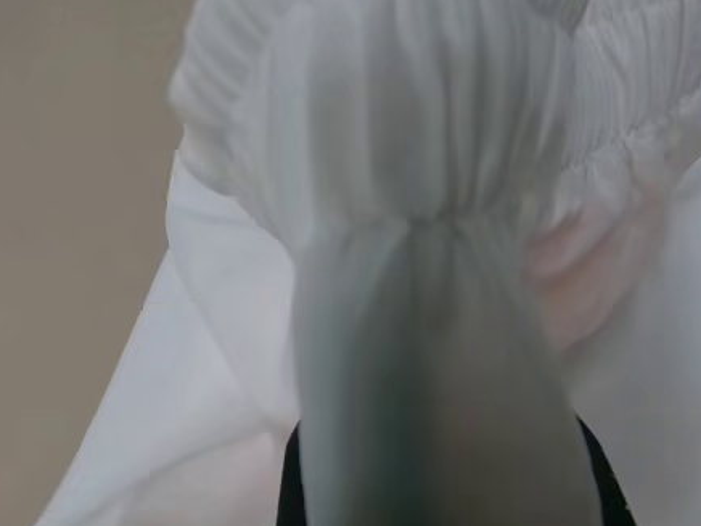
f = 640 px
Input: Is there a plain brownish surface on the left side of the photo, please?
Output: Yes, there is a plain brownish surface on the left.
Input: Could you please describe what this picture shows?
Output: A close, blurry view shows white gathered fabric with a pale pinkish patch, a plain brownish surface to the left, and dark shapes at the bottom edge.
Input: Which has the lower depth value, the spot at pixel (x=31, y=325) or the bunched cloth located at (x=422, y=213)?
Output: the bunched cloth located at (x=422, y=213)
Input: How far from the camera would you say the spot at pixel (x=505, y=44) is in mm?
Output: about 87 mm
Input: From where this photo was taken, how far away is the spot at pixel (x=637, y=102) in mm?
Output: about 112 mm
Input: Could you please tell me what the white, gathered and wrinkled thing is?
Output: It is a piece of bunched fabric.
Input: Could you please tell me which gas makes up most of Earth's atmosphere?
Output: Nitrogen makes up most of Earth's atmosphere.
